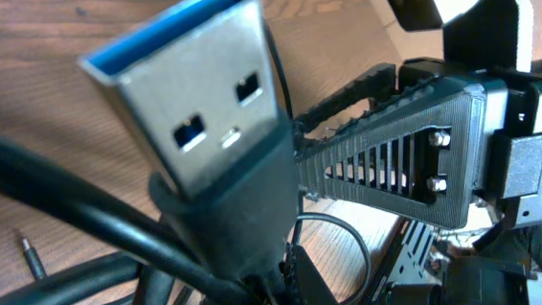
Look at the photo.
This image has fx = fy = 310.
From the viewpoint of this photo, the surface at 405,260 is forty-four centimetres away.
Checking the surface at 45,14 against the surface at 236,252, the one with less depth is the surface at 236,252.
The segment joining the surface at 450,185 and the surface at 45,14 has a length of thirty-two centimetres.
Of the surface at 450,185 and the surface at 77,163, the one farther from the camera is the surface at 77,163.
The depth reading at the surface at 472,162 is twelve centimetres.
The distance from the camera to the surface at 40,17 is twenty-six centimetres.
